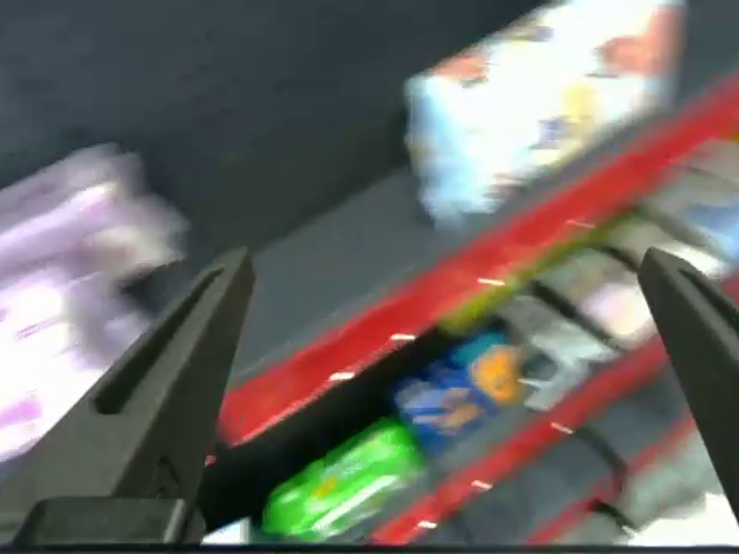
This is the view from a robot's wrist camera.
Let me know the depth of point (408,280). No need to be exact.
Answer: 40 centimetres.
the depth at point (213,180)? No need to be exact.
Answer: 57 centimetres.
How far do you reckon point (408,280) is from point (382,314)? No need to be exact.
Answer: 3 centimetres.
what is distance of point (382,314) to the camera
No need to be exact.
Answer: 39 centimetres.
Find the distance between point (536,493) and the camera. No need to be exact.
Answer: 101 centimetres.
